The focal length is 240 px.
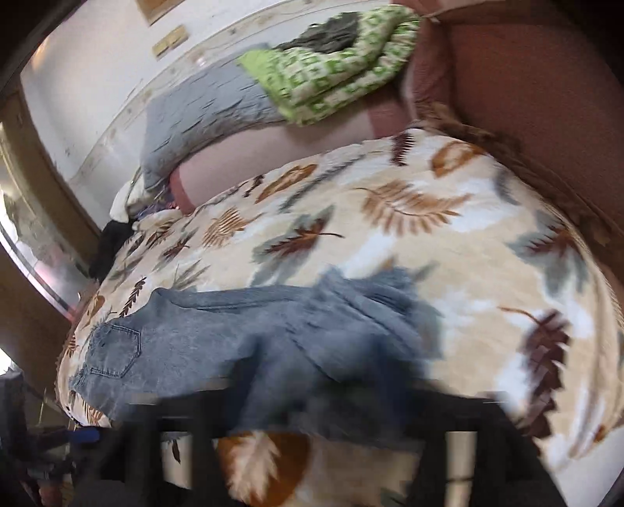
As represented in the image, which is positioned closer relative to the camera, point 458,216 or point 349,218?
point 458,216

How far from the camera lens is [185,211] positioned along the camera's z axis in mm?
769

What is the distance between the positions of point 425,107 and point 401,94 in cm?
9.9

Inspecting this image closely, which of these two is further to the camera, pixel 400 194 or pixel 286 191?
pixel 286 191

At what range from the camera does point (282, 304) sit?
0.872ft

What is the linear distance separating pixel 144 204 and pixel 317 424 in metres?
0.991

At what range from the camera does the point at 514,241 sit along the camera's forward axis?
0.210m

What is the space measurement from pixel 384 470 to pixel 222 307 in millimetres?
274

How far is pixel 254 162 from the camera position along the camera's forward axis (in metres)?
0.645

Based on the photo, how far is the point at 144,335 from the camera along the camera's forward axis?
328 mm

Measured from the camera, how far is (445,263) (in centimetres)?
23.5

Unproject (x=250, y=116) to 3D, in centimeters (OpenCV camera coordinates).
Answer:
(-18.7, -44.6, 55.0)

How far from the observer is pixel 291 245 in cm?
36.4

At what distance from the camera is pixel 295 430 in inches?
6.94

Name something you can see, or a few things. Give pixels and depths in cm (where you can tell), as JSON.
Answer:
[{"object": "jeans", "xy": [242, 343]}, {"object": "grey pillow", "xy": [203, 113], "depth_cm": 54.1}]

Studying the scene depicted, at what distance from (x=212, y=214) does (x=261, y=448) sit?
58.4 centimetres

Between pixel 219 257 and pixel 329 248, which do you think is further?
pixel 219 257

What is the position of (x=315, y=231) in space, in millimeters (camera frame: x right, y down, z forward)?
(-2, -68, 365)
